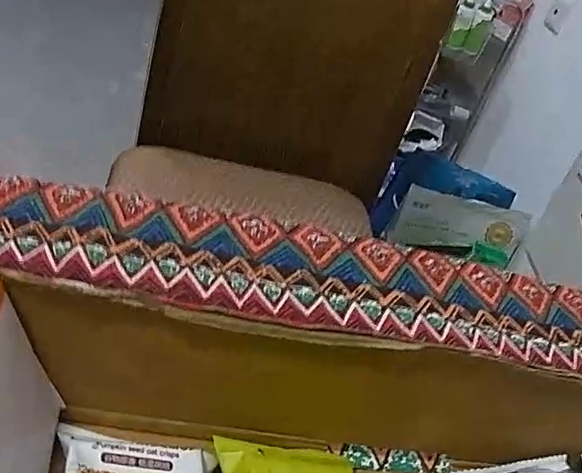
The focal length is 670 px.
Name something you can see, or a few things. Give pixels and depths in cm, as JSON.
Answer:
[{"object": "open cardboard box", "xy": [359, 385], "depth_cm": 23.8}]

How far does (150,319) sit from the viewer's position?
0.21 metres

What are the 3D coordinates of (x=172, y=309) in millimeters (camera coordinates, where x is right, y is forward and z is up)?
(-38, 213, -23)

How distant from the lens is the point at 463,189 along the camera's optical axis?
5.063 feet

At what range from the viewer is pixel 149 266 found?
326mm

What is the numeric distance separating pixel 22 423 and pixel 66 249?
0.13 meters

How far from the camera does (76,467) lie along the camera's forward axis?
0.21 meters

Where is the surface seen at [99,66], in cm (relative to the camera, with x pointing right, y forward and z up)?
(-64.7, 218.0, 59.4)

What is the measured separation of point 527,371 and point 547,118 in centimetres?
137.7

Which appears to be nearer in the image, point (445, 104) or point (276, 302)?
point (276, 302)

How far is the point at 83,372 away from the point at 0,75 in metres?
2.04

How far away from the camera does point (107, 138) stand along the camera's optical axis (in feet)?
6.02

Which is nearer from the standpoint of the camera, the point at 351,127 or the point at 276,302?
the point at 276,302

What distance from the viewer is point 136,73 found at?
2199mm

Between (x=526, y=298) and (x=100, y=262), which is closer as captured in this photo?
(x=100, y=262)

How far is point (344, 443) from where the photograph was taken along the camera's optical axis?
0.26m

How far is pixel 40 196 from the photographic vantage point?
0.35 metres

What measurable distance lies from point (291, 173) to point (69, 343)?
77.6 cm
